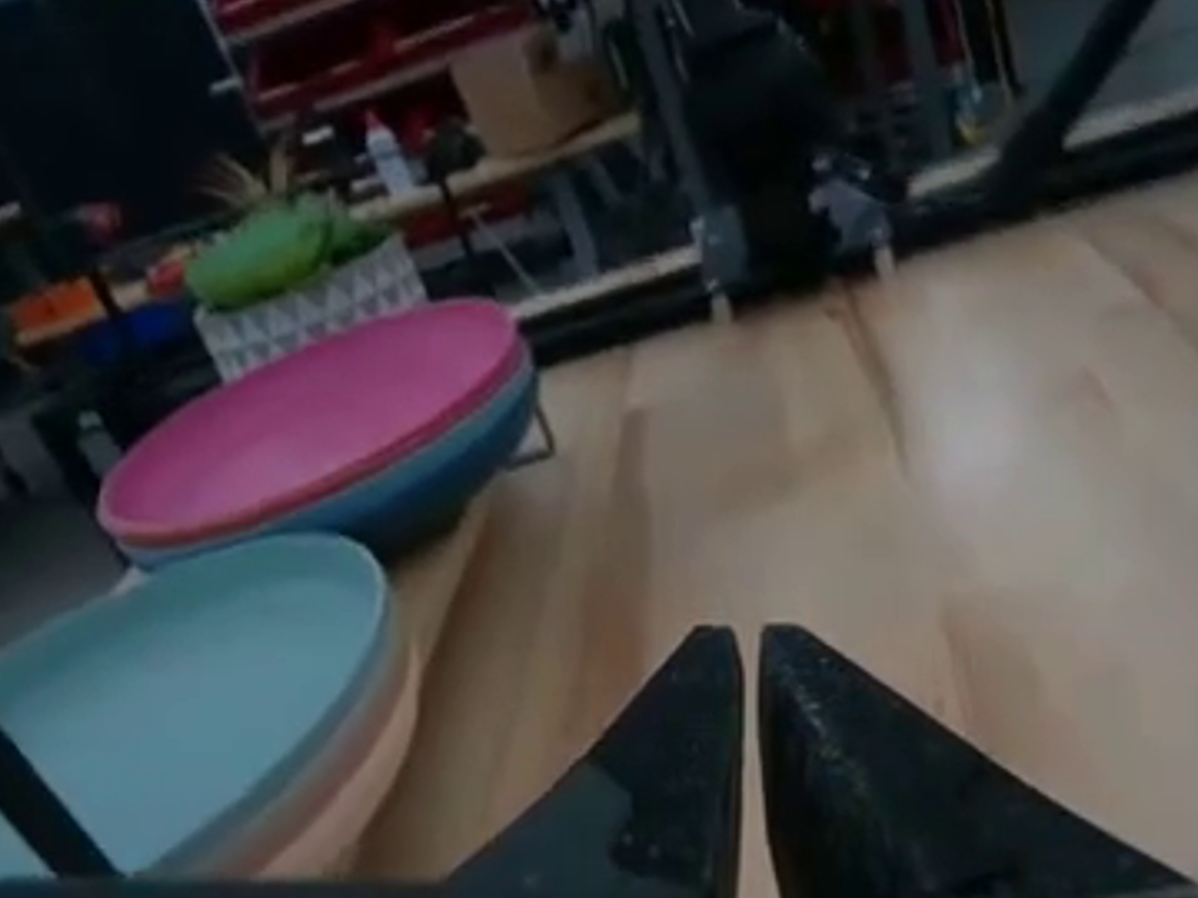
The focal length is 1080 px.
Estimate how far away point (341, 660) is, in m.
0.345
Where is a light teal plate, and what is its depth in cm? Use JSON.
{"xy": [174, 700], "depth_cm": 37.5}
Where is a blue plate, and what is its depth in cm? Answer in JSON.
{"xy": [404, 503], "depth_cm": 42.1}
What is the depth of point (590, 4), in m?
2.521
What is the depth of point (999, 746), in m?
0.306
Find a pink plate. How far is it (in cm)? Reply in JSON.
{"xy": [331, 414], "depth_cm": 51.4}
